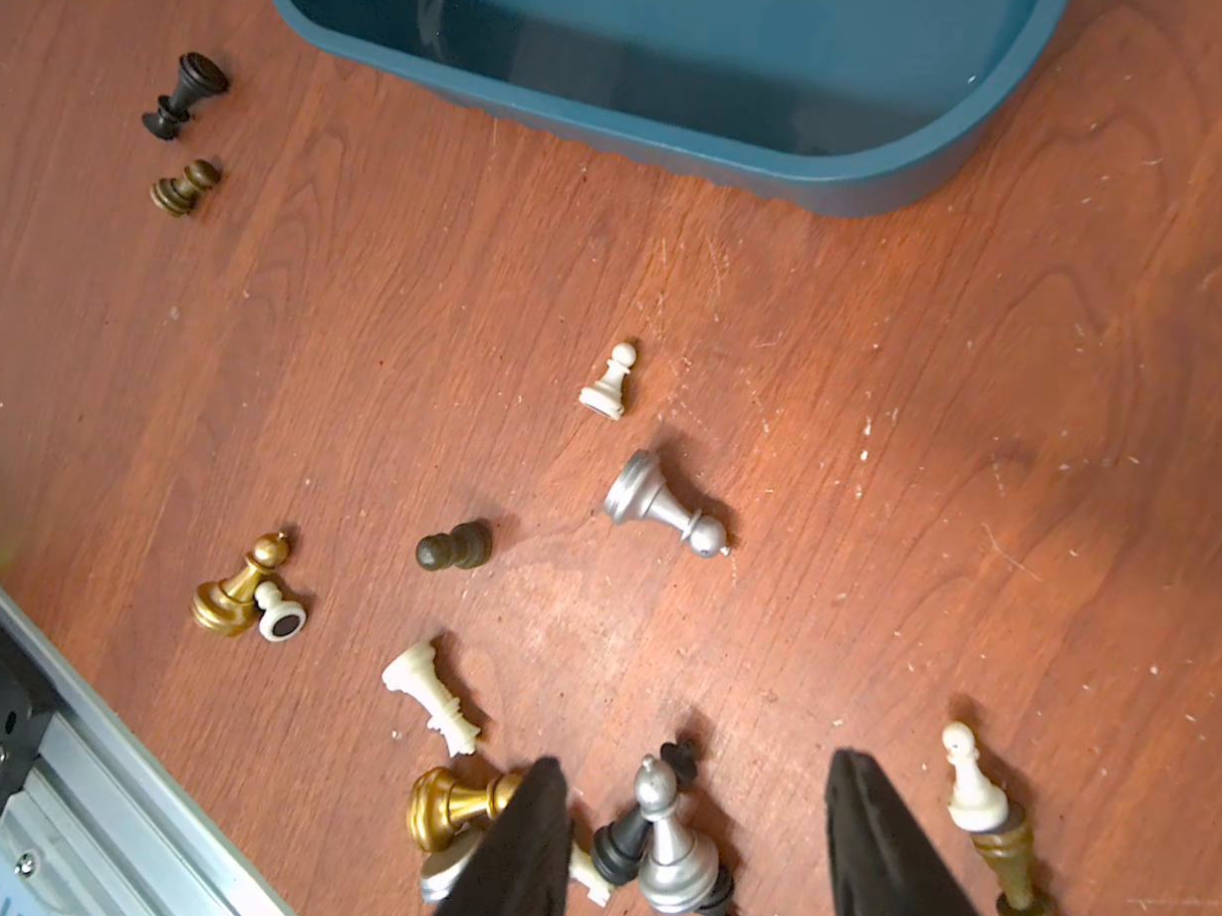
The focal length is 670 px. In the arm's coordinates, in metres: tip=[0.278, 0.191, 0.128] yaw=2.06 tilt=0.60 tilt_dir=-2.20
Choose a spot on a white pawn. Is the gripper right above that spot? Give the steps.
White pawn: at (975, 806)
Where the gripper would land: (824, 618)
Offset right in the picture: about 0.044 m
Offset up in the picture: about -0.041 m
Picture right, in the arm's axes = (cos(yaw), sin(yaw)) = (cos(2.06), sin(2.06)) = (-0.470, 0.883)
Picture up, in the arm's axes = (-sin(yaw), cos(yaw)) = (-0.883, -0.470)
Move = offset right * picture right + offset up * picture up = 0.044 * (-0.470, 0.883) + (-0.041) * (-0.883, -0.470) = (0.016, 0.058) m
Goal = tip + move = (0.278, 0.191) + (0.016, 0.058) = (0.294, 0.249) m
Distance to move = sqrt(0.016^2 + 0.058^2) = 0.060 m
Lined up (within 0.02 m)? 0.060 >= 0.02, so no
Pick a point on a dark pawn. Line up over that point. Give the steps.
Dark pawn: at (198, 76)
Where the gripper would land: (824, 618)
Offset right in the picture: about -0.279 m
Offset up in the picture: about 0.205 m
Picture right, in the arm's axes = (cos(yaw), sin(yaw)) = (cos(2.06), sin(2.06)) = (-0.470, 0.883)
Picture up, in the arm's axes = (-sin(yaw), cos(yaw)) = (-0.883, -0.470)
Move = offset right * picture right + offset up * picture up = -0.279 * (-0.470, 0.883) + 0.205 * (-0.883, -0.470) = (-0.050, -0.343) m
Goal = tip + move = (0.278, 0.191) + (-0.050, -0.343) = (0.228, -0.152) m
Distance to move = sqrt((-0.050)^2 + (-0.343)^2) = 0.347 m
Lined up before the move (within 0.02 m)? 0.347 >= 0.02, so no
